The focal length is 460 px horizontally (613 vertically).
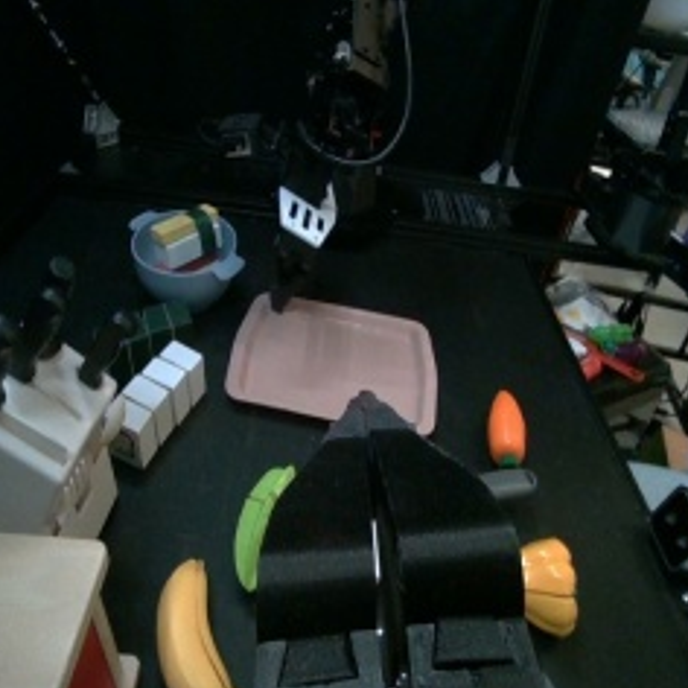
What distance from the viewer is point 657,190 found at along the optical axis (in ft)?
2.327

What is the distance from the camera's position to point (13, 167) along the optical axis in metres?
0.674

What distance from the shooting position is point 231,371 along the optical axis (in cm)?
49.1

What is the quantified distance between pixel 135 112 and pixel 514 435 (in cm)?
83.6

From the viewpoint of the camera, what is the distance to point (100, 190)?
2.398ft

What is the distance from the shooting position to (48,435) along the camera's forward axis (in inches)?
10.55

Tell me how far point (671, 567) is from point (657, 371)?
0.659 m

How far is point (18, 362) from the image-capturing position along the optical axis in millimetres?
270

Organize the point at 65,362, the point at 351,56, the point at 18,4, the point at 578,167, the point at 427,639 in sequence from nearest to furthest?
1. the point at 427,639
2. the point at 65,362
3. the point at 351,56
4. the point at 18,4
5. the point at 578,167

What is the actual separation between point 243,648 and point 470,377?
1.119 ft

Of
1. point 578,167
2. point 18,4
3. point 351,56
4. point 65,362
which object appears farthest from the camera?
point 578,167

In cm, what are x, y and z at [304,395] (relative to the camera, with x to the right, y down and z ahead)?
(-4.2, 4.1, 49.5)

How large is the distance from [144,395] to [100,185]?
440 millimetres

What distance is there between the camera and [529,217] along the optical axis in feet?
2.865

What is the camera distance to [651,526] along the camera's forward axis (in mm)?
420

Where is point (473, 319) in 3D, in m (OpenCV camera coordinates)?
(0.177, -0.025, 0.622)

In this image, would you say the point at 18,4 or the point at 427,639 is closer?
the point at 427,639

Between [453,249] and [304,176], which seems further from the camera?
[453,249]

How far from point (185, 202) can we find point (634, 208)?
729 millimetres

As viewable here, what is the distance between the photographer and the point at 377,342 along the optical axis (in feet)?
1.861

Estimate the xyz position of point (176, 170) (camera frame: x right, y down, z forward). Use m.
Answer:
(-0.295, -0.229, 0.811)

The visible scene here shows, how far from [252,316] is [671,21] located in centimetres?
99.6

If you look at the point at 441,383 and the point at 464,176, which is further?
the point at 464,176
